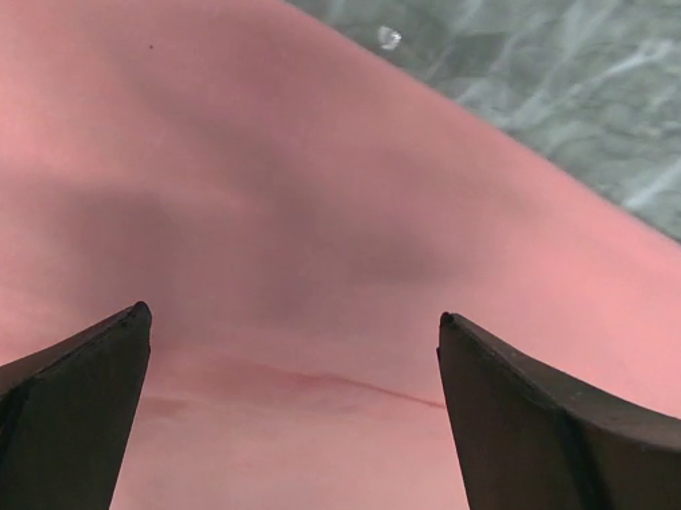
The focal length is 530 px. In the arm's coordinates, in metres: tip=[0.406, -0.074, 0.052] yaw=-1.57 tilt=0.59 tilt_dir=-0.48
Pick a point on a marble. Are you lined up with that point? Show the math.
Marble: at (592, 43)
Going straight down, the gripper lands at: (267, 274)
Error right in the picture ≈ 0.113 m
Error up in the picture ≈ 0.076 m
Picture right, in the arm's axes = (cos(yaw), sin(yaw)) = (cos(-1.57), sin(-1.57)) = (0.001, -1.000)
Picture up, in the arm's axes = (-sin(yaw), cos(yaw)) = (1.000, 0.001)
Move = error right × picture right + error up × picture up = 0.113 × (0.001, -1.000) + 0.076 × (1.000, 0.001) = (0.076, -0.113) m
New position = tip + move = (0.406, -0.074) + (0.076, -0.113) = (0.482, -0.187) m
Distance to move = √(0.076² + (-0.113)²) = 0.136 m
Lined up (within 0.02 m)? 0.136 ≥ 0.02, so no
